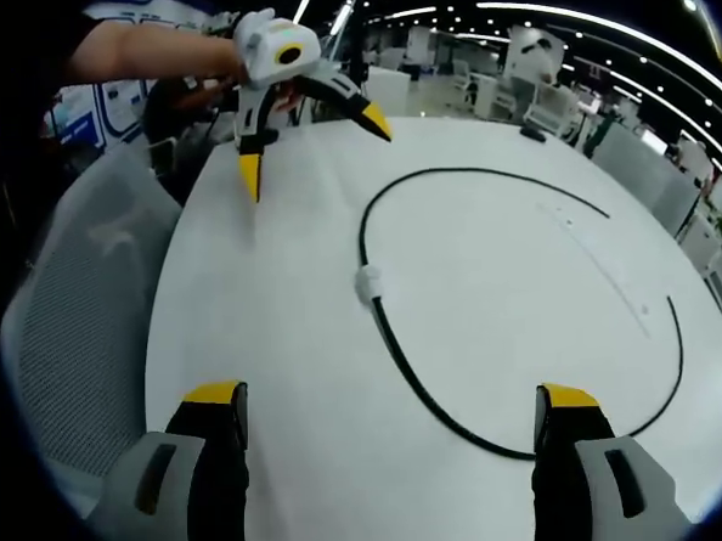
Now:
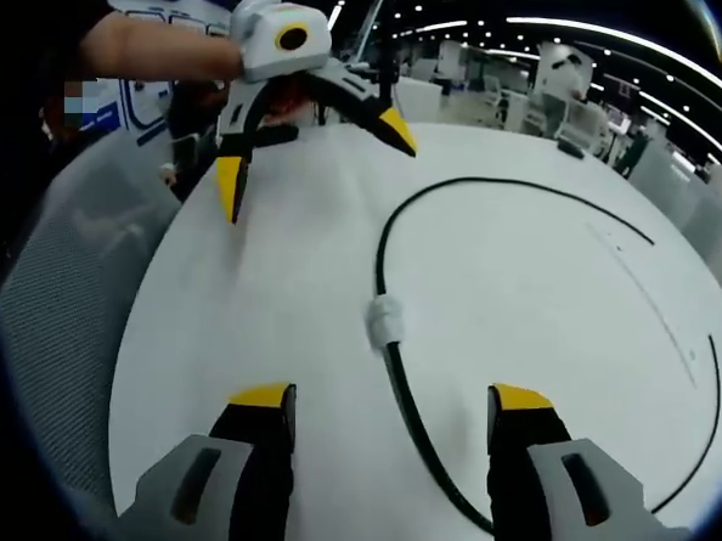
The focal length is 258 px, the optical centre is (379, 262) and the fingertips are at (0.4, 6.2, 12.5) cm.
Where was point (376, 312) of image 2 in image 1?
[362, 278]
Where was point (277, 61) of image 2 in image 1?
[277, 72]
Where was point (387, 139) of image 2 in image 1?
[369, 128]
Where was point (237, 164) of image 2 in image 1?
[256, 160]
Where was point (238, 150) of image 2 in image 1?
[253, 148]
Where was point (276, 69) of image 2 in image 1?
[276, 78]
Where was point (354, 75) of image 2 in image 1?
[341, 76]
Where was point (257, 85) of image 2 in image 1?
[261, 91]
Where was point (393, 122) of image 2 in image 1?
[373, 116]
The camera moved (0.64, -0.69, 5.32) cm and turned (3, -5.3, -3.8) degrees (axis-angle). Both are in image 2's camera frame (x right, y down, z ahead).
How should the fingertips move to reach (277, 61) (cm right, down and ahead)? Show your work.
Same point in image 1: (277, 72)
Lens distortion: too large to triangulate
Depth by eye ≈ 15.2 cm
Right of the camera ≈ -8.4 cm
Down from the camera ≈ -16.6 cm
From the fingertips = (right, down, depth) − fingertips = (-8.4, -16.6, 15.2) − (0.4, 6.2, 12.5) = (-8.8, -22.8, 2.7) cm
Between the fingers? no
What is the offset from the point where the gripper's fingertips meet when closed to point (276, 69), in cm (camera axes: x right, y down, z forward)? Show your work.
Same point in image 1: (276, 78)
Lens distortion: too large to triangulate
Depth by eye ≈ 16.1 cm
Right of the camera ≈ -8.8 cm
Down from the camera ≈ -16.4 cm
From the fingertips = (right, down, depth) − fingertips = (-8.8, -16.4, 16.1) − (0.4, 6.2, 12.5) = (-9.2, -22.6, 3.6) cm
Between the fingers? no
